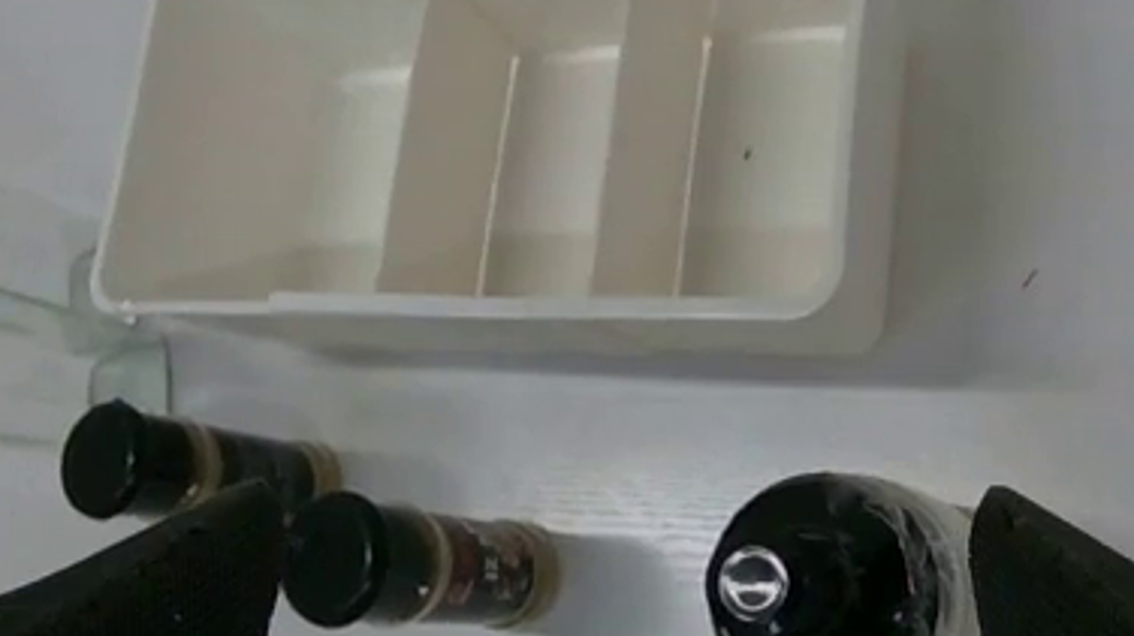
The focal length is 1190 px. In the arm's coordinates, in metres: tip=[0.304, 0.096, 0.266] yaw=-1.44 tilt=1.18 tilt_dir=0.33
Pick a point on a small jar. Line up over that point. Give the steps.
Small jar: at (839, 574)
Where the gripper would land: (918, 582)
Error right in the image ≈ -0.016 m
Error up in the image ≈ 0.002 m
Image right, in the arm's axes = (cos(yaw), sin(yaw)) = (cos(-1.44), sin(-1.44)) = (0.130, -0.991)
Image up, in the arm's axes = (-sin(yaw), cos(yaw)) = (0.991, 0.130)
Move = error right × image right + error up × image up = -0.016 × (0.130, -0.991) + 0.002 × (0.991, 0.130) = (0.000, 0.016) m
Goal = tip + move = (0.304, 0.096) + (0.000, 0.016) = (0.304, 0.112) m
Length of the move = √(0.000² + 0.016²) = 0.016 m
Lined up to begin with (within 0.02 m)? 0.016 < 0.02, so yes
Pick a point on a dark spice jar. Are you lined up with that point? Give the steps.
Dark spice jar: at (131, 462)
Where the gripper would land: (918, 582)
Error right in the image ≈ -0.265 m
Error up in the image ≈ 0.048 m
Image right, in the arm's axes = (cos(yaw), sin(yaw)) = (cos(-1.44), sin(-1.44)) = (0.130, -0.991)
Image up, in the arm's axes = (-sin(yaw), cos(yaw)) = (0.991, 0.130)
Move = error right × image right + error up × image up = -0.265 × (0.130, -0.991) + 0.048 × (0.991, 0.130) = (0.013, 0.269) m
Goal = tip + move = (0.304, 0.096) + (0.013, 0.269) = (0.317, 0.365) m
Length of the move = √(0.013² + 0.269²) = 0.269 m
Lined up (within 0.02 m)? 0.269 ≥ 0.02, so no
